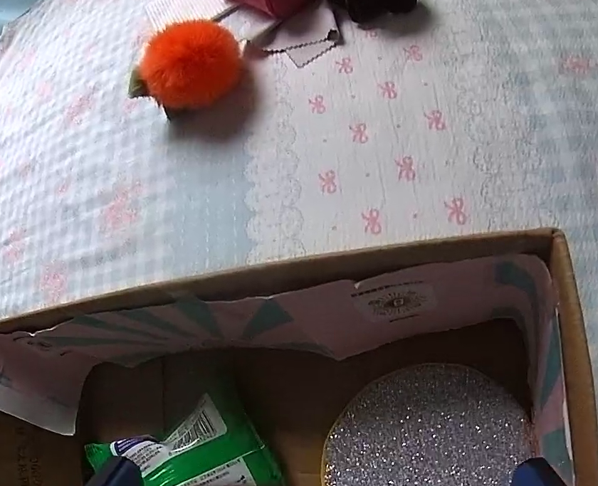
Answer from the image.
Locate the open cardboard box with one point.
(579,350)
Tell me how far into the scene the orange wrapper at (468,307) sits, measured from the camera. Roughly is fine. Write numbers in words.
Not in view.
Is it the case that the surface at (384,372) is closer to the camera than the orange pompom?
Yes.
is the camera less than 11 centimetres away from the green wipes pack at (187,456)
No.
